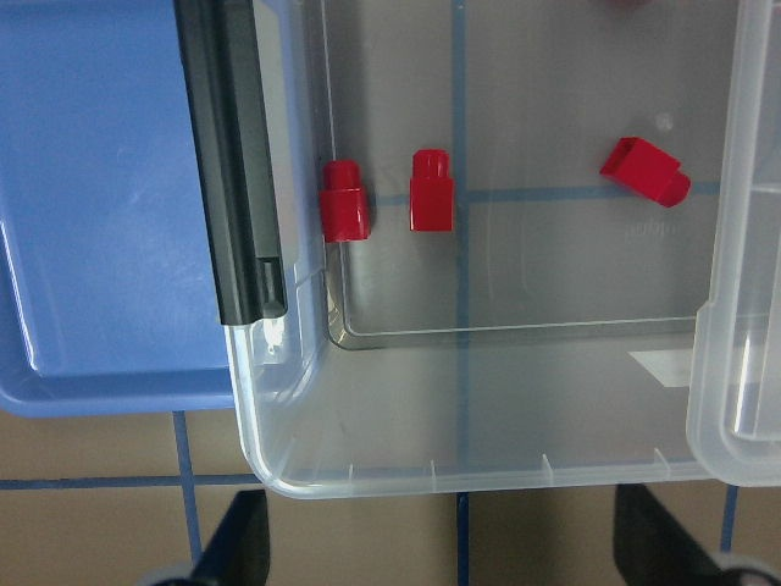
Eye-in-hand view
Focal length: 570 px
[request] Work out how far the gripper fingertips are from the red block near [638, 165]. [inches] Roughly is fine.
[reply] Estimated at 13 inches.
